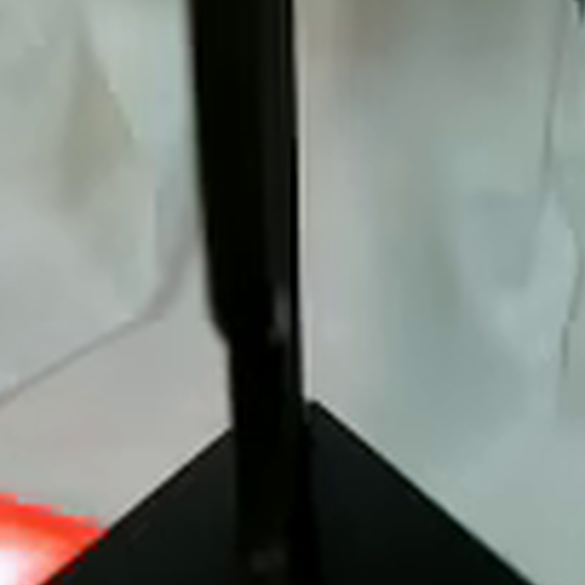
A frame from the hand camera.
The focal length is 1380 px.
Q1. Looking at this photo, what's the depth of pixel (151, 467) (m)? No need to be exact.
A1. 0.35 metres

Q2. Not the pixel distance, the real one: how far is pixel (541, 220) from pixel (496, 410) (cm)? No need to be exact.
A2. 5 centimetres

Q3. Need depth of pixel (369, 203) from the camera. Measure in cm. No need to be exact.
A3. 36 centimetres

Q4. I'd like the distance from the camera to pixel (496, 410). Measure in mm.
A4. 374 millimetres

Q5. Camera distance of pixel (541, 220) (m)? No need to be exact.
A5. 0.38 metres

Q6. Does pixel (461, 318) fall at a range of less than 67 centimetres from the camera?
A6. yes

